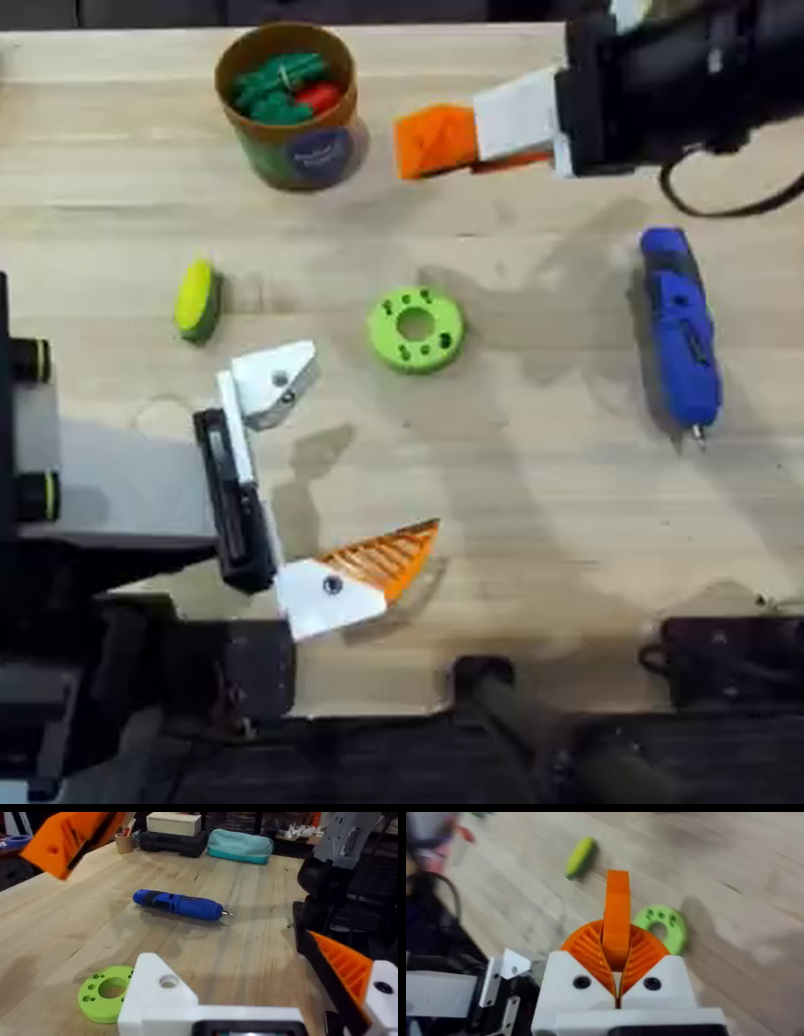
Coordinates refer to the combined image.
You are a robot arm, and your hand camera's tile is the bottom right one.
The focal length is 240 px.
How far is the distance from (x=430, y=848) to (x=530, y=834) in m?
0.612

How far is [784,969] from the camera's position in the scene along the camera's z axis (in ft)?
0.982

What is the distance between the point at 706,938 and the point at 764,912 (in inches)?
3.28

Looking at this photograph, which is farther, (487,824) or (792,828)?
(487,824)

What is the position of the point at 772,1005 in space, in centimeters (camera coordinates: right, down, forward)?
(21.9, 10.6, 30.3)

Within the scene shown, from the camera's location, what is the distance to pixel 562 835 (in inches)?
21.03

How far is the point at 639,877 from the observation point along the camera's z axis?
16.69 inches

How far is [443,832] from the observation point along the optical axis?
909 millimetres

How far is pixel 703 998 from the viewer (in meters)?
0.350

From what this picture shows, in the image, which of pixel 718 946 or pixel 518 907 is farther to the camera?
pixel 518 907

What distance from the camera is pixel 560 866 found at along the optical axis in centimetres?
53.1

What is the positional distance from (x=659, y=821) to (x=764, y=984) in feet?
0.995

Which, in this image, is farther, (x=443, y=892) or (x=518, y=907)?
(x=443, y=892)

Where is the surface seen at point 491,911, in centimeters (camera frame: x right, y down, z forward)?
(-31.4, -3.3, 65.9)

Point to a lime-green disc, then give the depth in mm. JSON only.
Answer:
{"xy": [663, 925], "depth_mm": 391}

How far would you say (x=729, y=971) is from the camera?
33.4cm

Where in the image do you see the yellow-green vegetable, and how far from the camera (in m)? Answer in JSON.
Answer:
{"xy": [580, 856], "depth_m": 0.461}

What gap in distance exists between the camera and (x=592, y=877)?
48.1 cm

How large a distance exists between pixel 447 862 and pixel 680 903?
2.702 ft
